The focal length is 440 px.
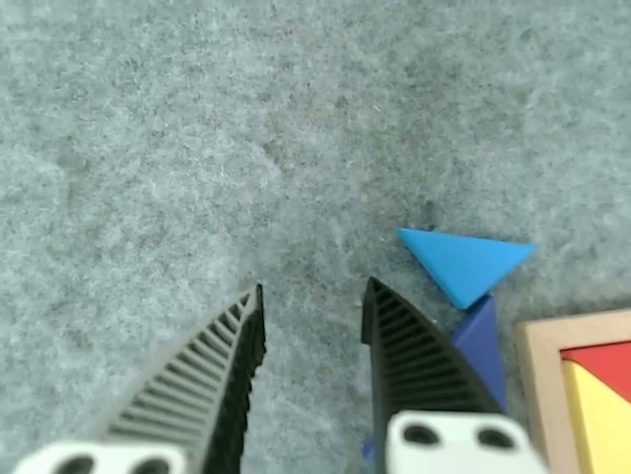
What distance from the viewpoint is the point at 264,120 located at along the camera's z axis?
0.165 m

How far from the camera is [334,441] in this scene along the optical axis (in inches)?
5.80

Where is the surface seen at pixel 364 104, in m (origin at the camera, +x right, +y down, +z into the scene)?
(0.019, -0.051, 0.169)

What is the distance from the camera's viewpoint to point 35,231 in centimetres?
15.3

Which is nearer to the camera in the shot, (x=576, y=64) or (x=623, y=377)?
(x=623, y=377)

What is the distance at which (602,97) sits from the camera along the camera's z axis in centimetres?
17.4

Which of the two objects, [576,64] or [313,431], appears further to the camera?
[576,64]

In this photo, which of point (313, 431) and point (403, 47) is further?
point (403, 47)

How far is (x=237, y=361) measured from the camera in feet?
0.320

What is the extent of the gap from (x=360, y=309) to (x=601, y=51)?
142 mm

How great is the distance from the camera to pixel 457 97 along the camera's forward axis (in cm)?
17.1

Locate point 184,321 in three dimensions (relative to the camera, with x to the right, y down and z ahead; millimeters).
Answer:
(-43, 28, 150)

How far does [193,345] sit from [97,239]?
7.5 centimetres

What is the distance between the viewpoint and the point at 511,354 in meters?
0.156

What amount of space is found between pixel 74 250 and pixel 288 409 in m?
0.090

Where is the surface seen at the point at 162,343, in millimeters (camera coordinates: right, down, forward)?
(-50, 34, 149)

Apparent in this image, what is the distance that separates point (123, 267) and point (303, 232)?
6.2cm

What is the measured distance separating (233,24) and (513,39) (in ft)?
0.361

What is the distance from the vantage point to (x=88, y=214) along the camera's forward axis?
155mm

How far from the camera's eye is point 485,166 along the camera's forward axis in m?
0.167

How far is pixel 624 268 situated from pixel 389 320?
0.107 m
